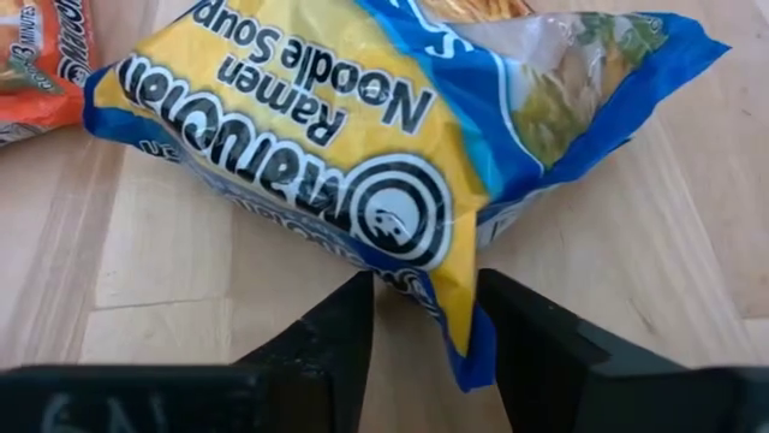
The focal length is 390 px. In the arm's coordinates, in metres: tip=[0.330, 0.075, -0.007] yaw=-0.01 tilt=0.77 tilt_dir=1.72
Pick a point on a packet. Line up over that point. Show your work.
Packet: pixel (382, 122)
Going straight down, the gripper lands at: (423, 285)
Gap right in the image ≈ -0.003 m
Gap up in the image ≈ 0.019 m
Image right, in the arm's axes = (cos(yaw), sin(yaw)) = (cos(-0.01), sin(-0.01)) = (1.000, -0.010)
Image up, in the arm's axes = (-sin(yaw), cos(yaw)) = (0.010, 1.000)
Move = gap right · image right + gap up · image up = -0.003 · (1.000, -0.010) + 0.019 · (0.010, 1.000) = (-0.003, 0.019) m
Target = tip + move = (0.330, 0.075) + (-0.003, 0.019) = (0.327, 0.094) m
Length of the move = √((-0.003)² + 0.019²) = 0.019 m
Lined up before the move (within 0.02 m)? 0.019 < 0.02, so yes
